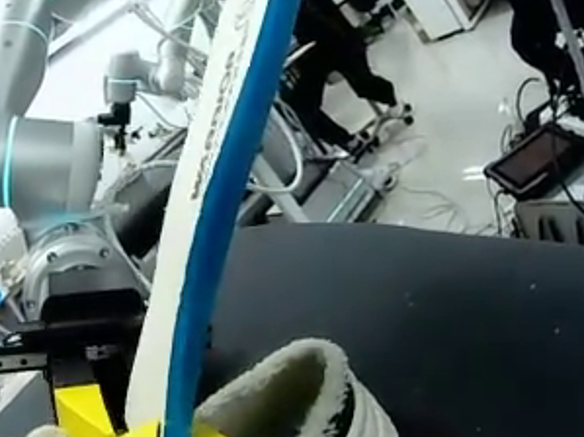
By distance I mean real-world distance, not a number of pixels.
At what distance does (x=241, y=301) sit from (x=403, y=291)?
0.488 feet

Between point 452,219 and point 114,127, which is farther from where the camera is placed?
point 452,219

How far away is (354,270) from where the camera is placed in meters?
0.268

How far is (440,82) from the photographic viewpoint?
2767 millimetres

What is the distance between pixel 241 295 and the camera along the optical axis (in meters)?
0.333

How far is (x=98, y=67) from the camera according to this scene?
431.7cm

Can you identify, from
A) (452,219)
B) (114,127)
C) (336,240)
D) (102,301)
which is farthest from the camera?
(452,219)

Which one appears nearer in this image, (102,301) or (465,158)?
(102,301)

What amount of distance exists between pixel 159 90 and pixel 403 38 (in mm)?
4064

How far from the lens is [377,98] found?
229.6 centimetres

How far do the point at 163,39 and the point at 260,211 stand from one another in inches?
41.66

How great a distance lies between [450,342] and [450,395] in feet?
0.093

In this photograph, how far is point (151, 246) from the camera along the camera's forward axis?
119.5 centimetres

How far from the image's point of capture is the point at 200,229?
0.276ft

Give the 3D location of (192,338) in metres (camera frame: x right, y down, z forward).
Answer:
(-0.022, 0.027, 0.087)

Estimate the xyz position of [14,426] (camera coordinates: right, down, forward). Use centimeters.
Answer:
(-34.8, 26.9, 39.5)

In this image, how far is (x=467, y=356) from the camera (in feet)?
0.533

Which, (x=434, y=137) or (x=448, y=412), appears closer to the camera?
(x=448, y=412)

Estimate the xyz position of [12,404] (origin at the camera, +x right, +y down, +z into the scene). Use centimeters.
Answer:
(-41.3, 28.2, 47.3)

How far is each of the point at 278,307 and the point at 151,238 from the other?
98.9cm

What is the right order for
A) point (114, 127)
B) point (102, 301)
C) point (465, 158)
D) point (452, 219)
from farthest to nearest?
point (465, 158) → point (452, 219) → point (114, 127) → point (102, 301)

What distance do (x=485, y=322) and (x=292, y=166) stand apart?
175.2 cm

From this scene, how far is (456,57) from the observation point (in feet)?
9.821
